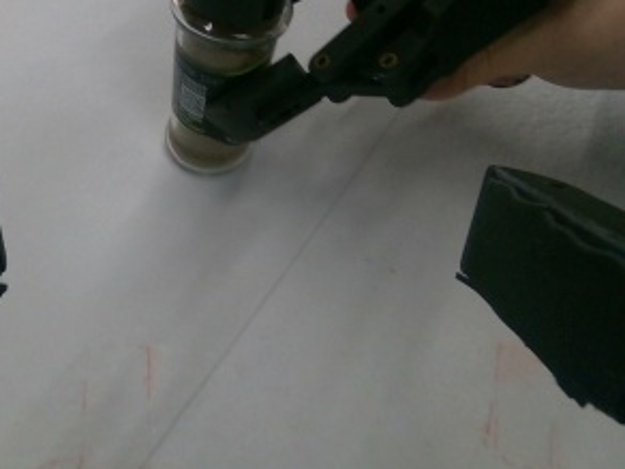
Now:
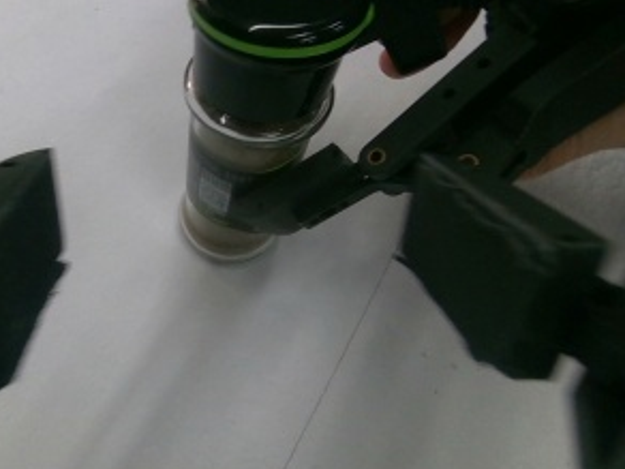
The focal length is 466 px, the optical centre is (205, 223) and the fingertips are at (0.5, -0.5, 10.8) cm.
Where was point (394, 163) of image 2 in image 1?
[336, 67]
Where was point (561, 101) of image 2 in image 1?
[463, 10]
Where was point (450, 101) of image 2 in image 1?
[382, 15]
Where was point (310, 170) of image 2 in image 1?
[270, 74]
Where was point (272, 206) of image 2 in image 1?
[237, 106]
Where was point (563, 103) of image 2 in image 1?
[466, 13]
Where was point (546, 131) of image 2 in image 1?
[454, 38]
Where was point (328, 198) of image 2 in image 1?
[284, 99]
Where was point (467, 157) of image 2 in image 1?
[389, 56]
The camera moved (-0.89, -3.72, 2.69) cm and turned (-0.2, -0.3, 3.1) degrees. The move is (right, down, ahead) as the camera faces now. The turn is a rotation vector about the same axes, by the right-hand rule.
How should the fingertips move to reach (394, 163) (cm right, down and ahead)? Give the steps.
Match in image 1: (336, 67)
Lens distortion: small
Without the rotation = (336, 67) rotated by (0.2, 0.3, -3.1) degrees = (330, 58)
Disparity in y = 58 - 163 = -105 px
Pixels from centre = 58 - 223 = -165 px
Depth = (focal length * move down - pixels from centre * move ahead) / disparity = (466 * (-3.72) - (-165) * 2.69) / (-105) = (-1733.52 - (-443.85)) / (-105) = -1289.67 / (-105) = 12.3 cm
Right of the camera = (x - centre x) * depth / focal length = (394 - 205) * 12.3 / 466 = 5.0 cm
Down from the camera = (y - centre y) * depth / focal length = (163 - 223) * 12.3 / 466 = -1.6 cm
Offset = (right, down, depth) - fingertips = (5.0, -1.6, 12.3) - (0.5, -0.5, 10.8) = (4.5, -1.1, 1.5) cm
If I closed now, would that point be between the fingertips? no
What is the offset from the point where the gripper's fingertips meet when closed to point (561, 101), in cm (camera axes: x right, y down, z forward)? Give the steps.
Match in image 1: (463, 10)
Lens distortion: small
Without the rotation = (463, 10) rotated by (0.2, 0.3, -3.1) degrees = (455, -6)
Disparity in y = -6 - 101 = -107 px
Pixels from centre = -6 - 223 = -229 px
Depth = (focal length * move down - pixels from centre * move ahead) / disparity = (466 * (-3.72) - (-229) * 2.69) / (-107) = (-1733.52 - (-616.01)) / (-107) = -1117.51 / (-107) = 10.4 cm
Right of the camera = (x - centre x) * depth / focal length = (561 - 205) * 10.4 / 466 = 7.9 cm
Down from the camera = (y - centre y) * depth / focal length = (101 - 223) * 10.4 / 466 = -2.7 cm
Offset = (right, down, depth) - fingertips = (7.9, -2.7, 10.4) - (0.5, -0.5, 10.8) = (7.4, -2.2, -0.4) cm
If I closed now, would that point be between the fingertips? no
